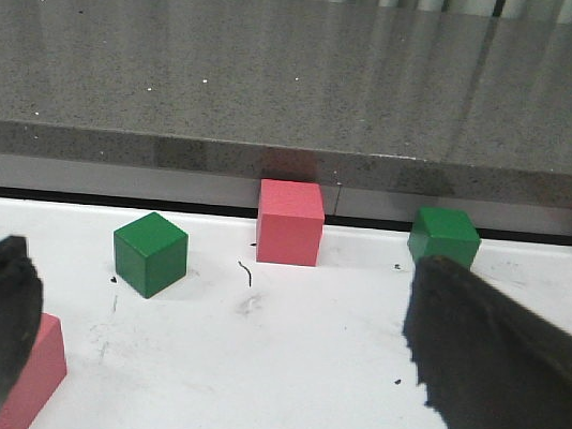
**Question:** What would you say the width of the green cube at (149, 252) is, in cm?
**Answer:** 7.3

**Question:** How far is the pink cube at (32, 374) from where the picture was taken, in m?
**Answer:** 0.348

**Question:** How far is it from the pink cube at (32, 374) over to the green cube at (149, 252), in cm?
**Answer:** 13.2

